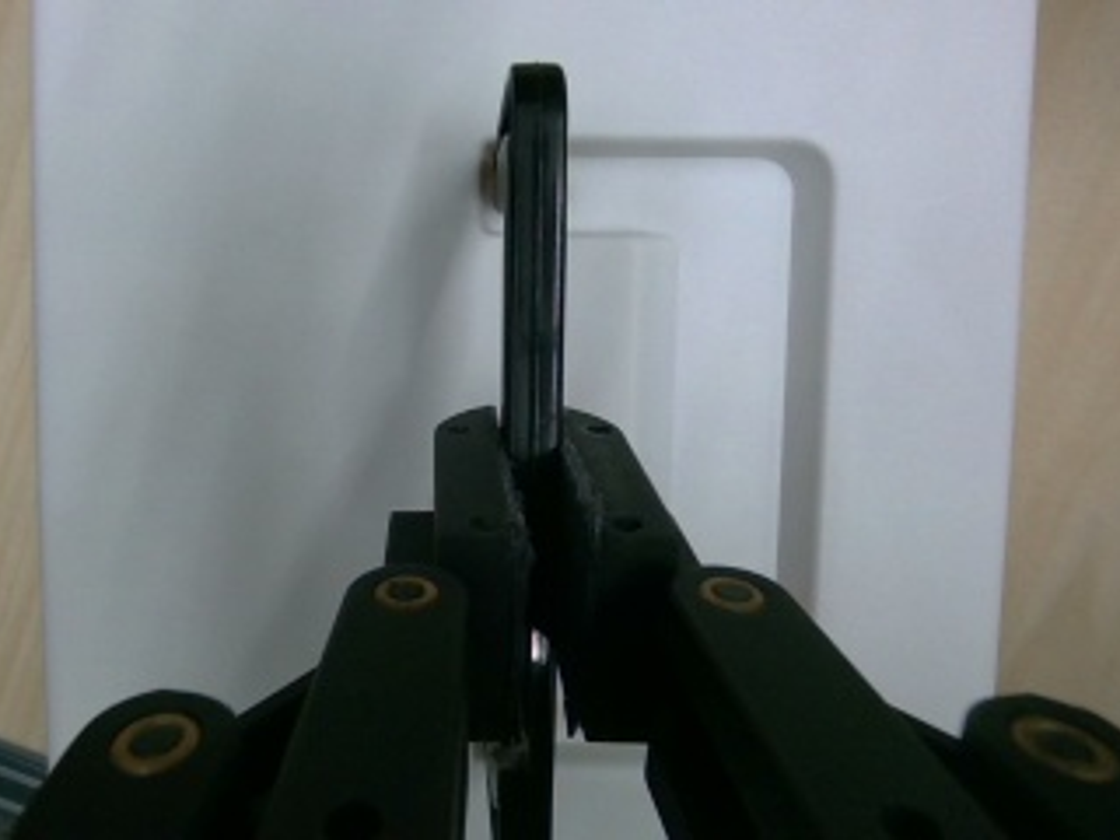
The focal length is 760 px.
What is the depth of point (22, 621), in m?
0.213
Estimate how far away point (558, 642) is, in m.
0.087
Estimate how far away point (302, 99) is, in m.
0.166
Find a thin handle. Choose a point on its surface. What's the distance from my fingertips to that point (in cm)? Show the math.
Where the fingertips would meet: at (519, 470), depth ≈ 11.4 cm
Thin handle: at (537, 264), depth ≈ 9.1 cm
Ahead = object depth − fingertip depth = 9.1 − 11.4 = -2.3 cm
Right of the fingertips ≈ 0.0 cm
Down from the fingertips ≈ -2.6 cm
Total distance = √(ahead² + right² + down²) = √((-2.3)² + 0.0² + (-2.6)²) = 3.5 cm
